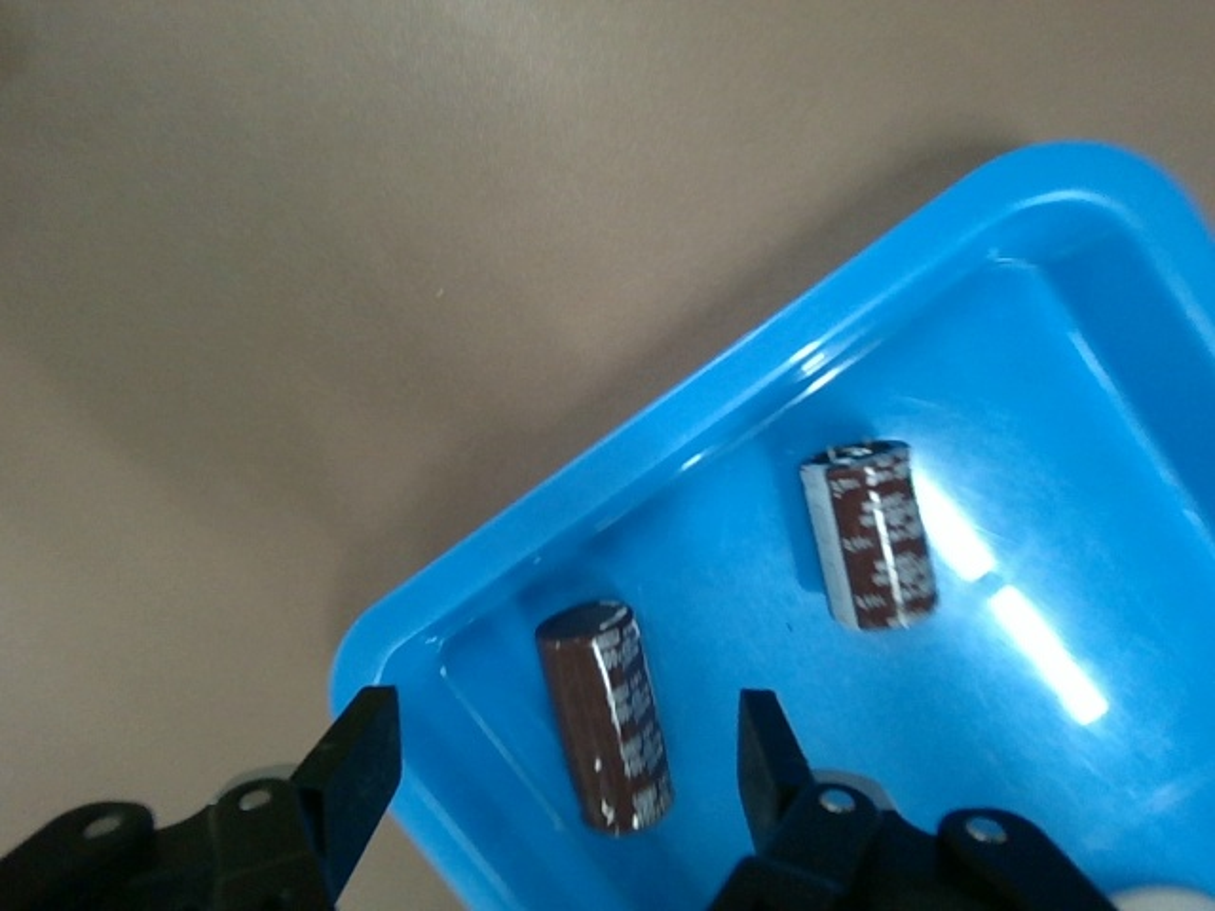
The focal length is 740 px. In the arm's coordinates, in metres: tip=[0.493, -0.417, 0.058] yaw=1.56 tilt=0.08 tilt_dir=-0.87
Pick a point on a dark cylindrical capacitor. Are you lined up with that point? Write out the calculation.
Dark cylindrical capacitor: pixel (593, 655)
Spot straight below the gripper: (584, 669)
Error right in the picture ≈ 0.003 m
Error up in the picture ≈ 0.004 m
Picture right, in the arm's axes = (cos(yaw), sin(yaw)) = (cos(1.56), sin(1.56)) = (0.011, 1.000)
Picture up, in the arm's axes = (-sin(yaw), cos(yaw)) = (-1.000, 0.011)
Move = error right * picture right + error up * picture up = 0.003 * (0.011, 1.000) + 0.004 * (-1.000, 0.011) = (-0.004, 0.003) m
New position = tip + move = (0.493, -0.417) + (-0.004, 0.003) = (0.489, -0.414) m
Distance to move = sqrt((-0.004)^2 + 0.003^2) = 0.005 m
Lined up (within 0.02 m)? 0.005 < 0.02, so yes
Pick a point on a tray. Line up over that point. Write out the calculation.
Tray: pixel (1022, 333)
Spot straight below the gripper: (584, 669)
Error right in the picture ≈ 0.125 m
Error up in the picture ≈ 0.089 m
Picture right, in the arm's axes = (cos(yaw), sin(yaw)) = (cos(1.56), sin(1.56)) = (0.011, 1.000)
Picture up, in the arm's axes = (-sin(yaw), cos(yaw)) = (-1.000, 0.011)
Move = error right * picture right + error up * picture up = 0.125 * (0.011, 1.000) + 0.089 * (-1.000, 0.011) = (-0.088, 0.126) m
New position = tip + move = (0.493, -0.417) + (-0.088, 0.126) = (0.405, -0.291) m
Distance to move = sqrt((-0.088)^2 + 0.126^2) = 0.154 m
Lined up to begin with (within 0.02 m)? 0.154 >= 0.02, so no
